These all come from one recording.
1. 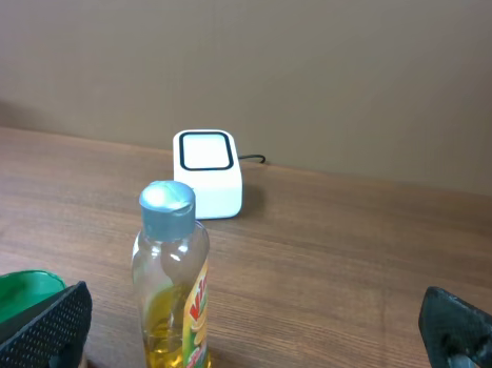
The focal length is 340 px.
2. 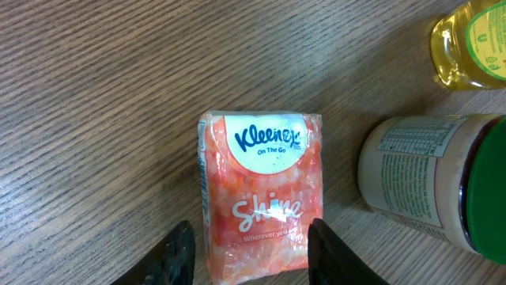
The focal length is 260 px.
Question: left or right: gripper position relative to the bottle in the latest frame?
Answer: Left

